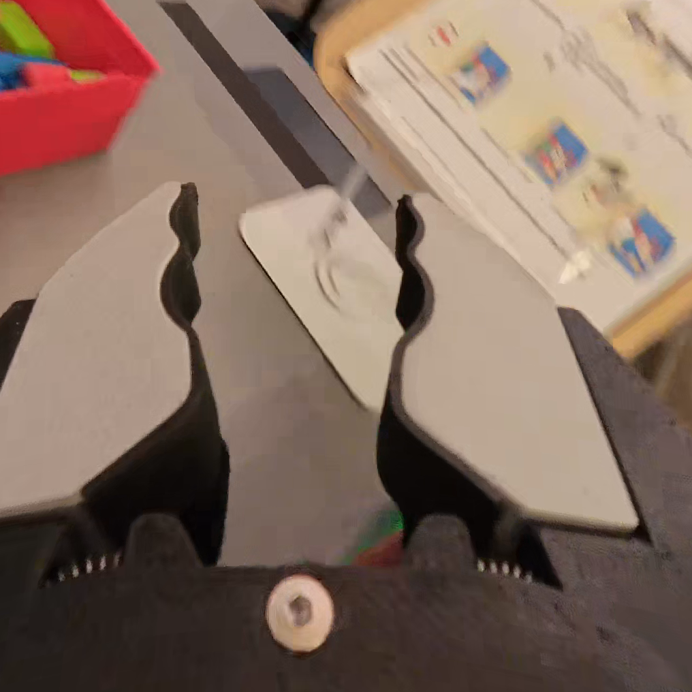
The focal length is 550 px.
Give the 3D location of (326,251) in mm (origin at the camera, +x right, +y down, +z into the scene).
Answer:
(-21, -101, 552)

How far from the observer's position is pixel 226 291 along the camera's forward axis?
47.1 centimetres

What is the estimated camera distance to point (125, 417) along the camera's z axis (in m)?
0.07

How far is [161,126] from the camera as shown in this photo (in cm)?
51.4

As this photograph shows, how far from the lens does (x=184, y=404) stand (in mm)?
74

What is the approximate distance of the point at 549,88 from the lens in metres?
0.41

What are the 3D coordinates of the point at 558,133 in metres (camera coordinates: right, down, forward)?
(0.161, -0.166, 0.410)

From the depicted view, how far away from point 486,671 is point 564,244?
1.307ft

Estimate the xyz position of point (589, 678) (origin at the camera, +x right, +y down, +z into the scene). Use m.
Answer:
(0.020, 0.026, 0.054)

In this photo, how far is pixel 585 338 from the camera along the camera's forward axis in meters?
0.09

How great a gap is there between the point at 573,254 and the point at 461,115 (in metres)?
0.13

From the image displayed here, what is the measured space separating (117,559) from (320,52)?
445mm

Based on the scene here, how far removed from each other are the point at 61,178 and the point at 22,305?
0.41 metres

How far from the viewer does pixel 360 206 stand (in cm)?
63.2

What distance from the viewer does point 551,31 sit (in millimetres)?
410

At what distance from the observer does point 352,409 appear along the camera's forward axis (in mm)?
494
